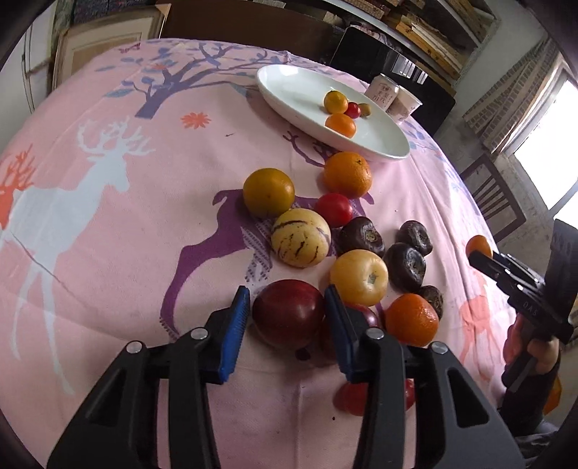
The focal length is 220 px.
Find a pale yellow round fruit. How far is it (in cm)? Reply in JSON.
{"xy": [300, 233], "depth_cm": 13.8}
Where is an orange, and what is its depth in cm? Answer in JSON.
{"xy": [346, 173], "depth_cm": 18.3}
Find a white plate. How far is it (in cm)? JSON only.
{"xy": [296, 92], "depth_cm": 30.6}
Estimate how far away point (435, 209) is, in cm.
28.9
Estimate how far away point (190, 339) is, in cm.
7.2
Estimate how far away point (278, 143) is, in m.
0.220
